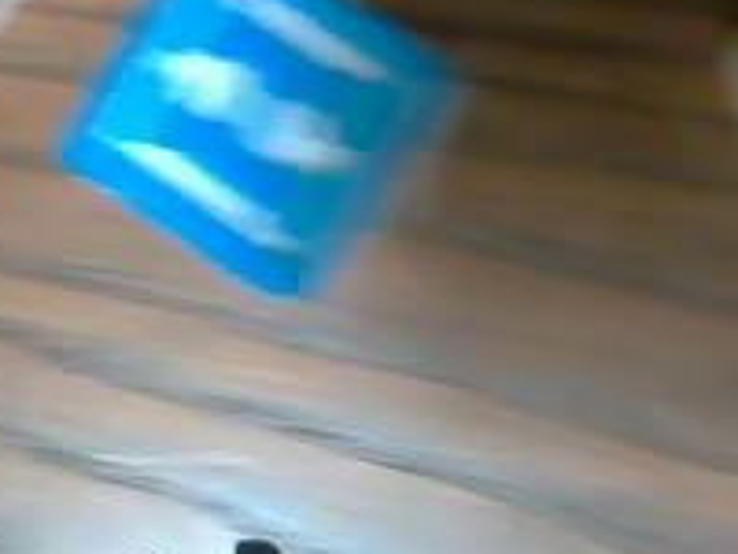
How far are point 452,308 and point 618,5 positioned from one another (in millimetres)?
42

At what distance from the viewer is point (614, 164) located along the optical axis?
0.152m

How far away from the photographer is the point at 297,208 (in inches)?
4.92

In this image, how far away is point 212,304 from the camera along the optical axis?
0.520 feet

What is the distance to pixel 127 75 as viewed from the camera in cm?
12.5

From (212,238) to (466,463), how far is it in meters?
0.051

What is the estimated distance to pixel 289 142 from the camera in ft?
0.408

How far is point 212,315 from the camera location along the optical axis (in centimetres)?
15.9

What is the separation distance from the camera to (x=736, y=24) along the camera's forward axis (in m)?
0.149

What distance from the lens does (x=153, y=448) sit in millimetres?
161

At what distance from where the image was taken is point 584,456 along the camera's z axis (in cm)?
15.7

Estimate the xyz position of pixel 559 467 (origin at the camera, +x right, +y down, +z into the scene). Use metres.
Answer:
(0.023, 0.024, 0.157)

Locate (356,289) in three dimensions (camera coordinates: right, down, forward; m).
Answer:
(-0.002, 0.002, 0.157)

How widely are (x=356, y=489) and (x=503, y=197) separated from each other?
0.139ft

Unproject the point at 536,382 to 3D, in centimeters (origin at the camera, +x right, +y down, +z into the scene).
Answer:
(2.0, 1.3, 15.6)
